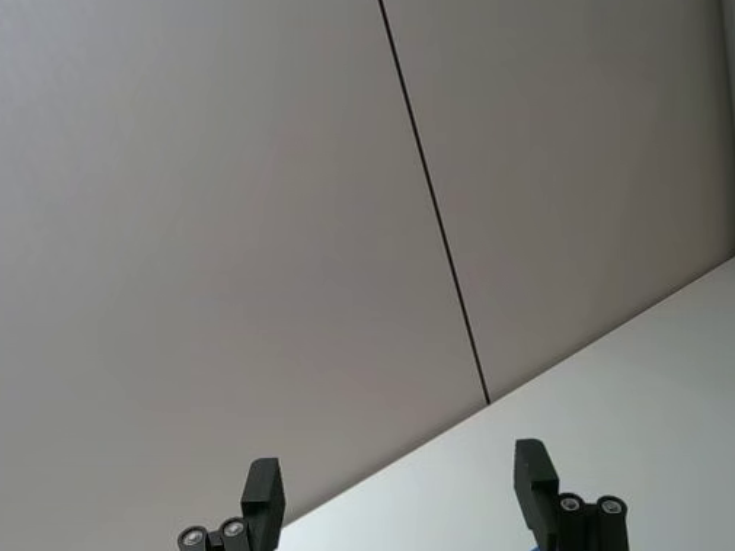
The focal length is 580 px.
When you look at this photo, can you tell me which of the two, pixel x=562, y=217 or pixel x=288, y=244, is positioned farther away from the camera that took it?
Pixel x=562, y=217.

When you look at this photo, can you tell me which of the two, pixel x=690, y=108 or pixel x=590, y=428, is positioned farther away from the camera that took it?
Pixel x=690, y=108.

When you look at this photo, can you tell me which of the two, pixel x=726, y=345 or pixel x=185, y=415, is positioned farther away from the camera that took it?
Pixel x=726, y=345.

How far do you reckon pixel x=690, y=108 is from pixel x=726, y=345? A rough figure will do.
Approximately 0.29 m.

What depth does the camera see pixel x=329, y=486 at? A rough figure will do.
Approximately 0.54 m.

How much distance lies between pixel x=185, y=415 and pixel x=288, y=244, point to point? A rough figure will do.
Approximately 0.16 m.

Based on this photo, what's the distance between pixel x=329, y=486 and pixel x=562, y=217? A rough figure will do.
Approximately 0.37 m.

